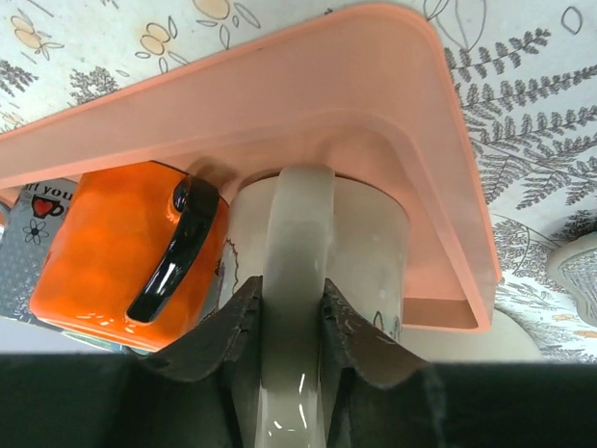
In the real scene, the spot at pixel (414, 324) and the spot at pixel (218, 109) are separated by 22.2 centimeters, point to point.
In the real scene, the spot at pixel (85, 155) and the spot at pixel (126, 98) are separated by 3.2 centimeters, point to point.
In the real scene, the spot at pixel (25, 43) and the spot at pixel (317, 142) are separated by 13.8 centimeters, point to point.
